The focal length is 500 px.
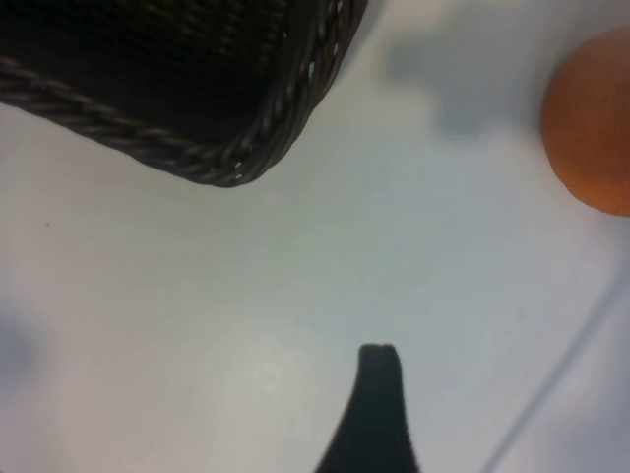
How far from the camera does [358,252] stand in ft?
0.68

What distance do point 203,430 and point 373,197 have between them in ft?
0.39

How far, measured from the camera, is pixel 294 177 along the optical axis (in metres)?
0.21

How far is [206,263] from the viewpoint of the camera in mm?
212

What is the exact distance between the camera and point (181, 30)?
0.21 meters

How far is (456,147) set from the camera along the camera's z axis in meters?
0.21

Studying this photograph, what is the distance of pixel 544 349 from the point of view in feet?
0.67

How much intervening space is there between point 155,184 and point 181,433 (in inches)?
4.10

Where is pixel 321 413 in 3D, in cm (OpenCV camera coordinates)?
(0.1, 7.7, 20.9)

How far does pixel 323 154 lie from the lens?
21.0 centimetres

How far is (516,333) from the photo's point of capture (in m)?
0.20

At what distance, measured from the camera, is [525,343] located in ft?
0.67

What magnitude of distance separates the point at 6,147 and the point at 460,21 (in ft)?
0.65

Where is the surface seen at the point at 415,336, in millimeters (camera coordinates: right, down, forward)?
(40, 45, 207)

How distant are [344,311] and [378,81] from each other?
0.10 m

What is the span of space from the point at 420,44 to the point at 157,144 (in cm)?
11.6

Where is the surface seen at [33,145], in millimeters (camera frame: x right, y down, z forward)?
(-121, -34, 218)

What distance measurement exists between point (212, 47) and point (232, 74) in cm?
1.4
